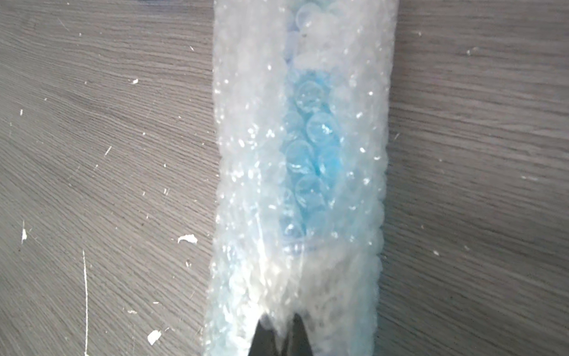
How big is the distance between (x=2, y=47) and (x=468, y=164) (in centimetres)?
56.9

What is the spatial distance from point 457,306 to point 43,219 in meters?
0.33

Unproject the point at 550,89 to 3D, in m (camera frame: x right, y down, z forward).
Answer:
(0.105, -0.033, 0.118)

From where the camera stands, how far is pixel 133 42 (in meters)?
0.26

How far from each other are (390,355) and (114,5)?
13.30 inches

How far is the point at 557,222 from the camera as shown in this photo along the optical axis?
11.5 centimetres

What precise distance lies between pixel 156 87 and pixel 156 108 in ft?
0.06

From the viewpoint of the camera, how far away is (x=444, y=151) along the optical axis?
0.13 metres

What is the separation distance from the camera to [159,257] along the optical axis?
0.21 meters

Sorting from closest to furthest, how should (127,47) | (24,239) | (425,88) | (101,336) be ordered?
(425,88)
(101,336)
(127,47)
(24,239)

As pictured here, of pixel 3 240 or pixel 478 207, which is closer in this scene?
pixel 478 207

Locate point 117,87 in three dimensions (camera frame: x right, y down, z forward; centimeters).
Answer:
(-14.4, -7.3, 26.2)

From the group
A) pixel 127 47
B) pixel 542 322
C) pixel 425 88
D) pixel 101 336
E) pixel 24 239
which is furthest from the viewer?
pixel 24 239

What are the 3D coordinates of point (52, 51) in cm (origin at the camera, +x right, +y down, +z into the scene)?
(-25.6, -13.1, 33.3)

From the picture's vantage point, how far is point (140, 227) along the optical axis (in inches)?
8.84

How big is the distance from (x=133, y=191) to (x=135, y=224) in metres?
0.02

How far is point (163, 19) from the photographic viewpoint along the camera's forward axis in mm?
245

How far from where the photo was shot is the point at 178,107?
0.728 feet

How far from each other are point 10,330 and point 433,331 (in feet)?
1.15

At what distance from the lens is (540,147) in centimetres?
11.8

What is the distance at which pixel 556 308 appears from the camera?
0.371ft

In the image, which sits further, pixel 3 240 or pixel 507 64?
pixel 3 240

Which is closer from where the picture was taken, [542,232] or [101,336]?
[542,232]
